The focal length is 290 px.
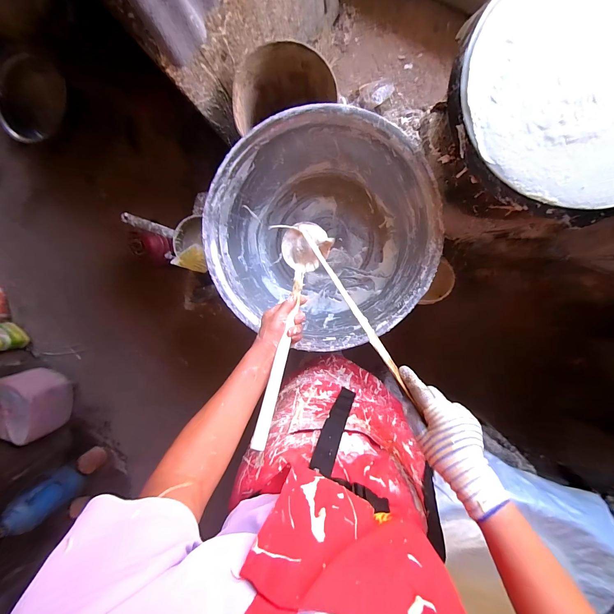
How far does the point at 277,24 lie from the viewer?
0.94 m

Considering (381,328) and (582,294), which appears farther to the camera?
(582,294)

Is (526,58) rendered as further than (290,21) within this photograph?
No

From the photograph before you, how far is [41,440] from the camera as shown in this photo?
5.167 ft

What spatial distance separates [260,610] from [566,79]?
69.9cm

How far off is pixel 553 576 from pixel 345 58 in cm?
160.7

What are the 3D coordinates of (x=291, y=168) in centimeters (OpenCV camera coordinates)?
(-4.1, -36.8, 77.8)

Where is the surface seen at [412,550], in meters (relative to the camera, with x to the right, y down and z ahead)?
(0.091, 0.211, 0.253)

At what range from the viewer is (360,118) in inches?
24.08

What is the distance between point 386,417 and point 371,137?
603mm

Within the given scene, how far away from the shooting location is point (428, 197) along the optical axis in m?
0.61

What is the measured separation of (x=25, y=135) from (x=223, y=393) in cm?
208.7

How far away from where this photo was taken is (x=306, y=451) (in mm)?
421

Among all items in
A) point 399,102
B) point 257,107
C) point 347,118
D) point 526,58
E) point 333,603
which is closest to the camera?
point 333,603

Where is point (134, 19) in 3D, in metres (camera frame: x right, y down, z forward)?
(-0.337, -0.563, 0.571)

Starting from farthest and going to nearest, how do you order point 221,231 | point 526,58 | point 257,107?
point 257,107 > point 221,231 > point 526,58

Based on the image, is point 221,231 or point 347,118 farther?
point 221,231

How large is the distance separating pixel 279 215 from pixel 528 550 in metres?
0.79

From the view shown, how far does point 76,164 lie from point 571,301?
225.3 centimetres

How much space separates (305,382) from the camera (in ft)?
2.10

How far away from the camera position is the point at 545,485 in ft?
2.63

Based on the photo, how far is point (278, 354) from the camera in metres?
0.48

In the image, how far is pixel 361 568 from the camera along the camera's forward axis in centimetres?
22.0
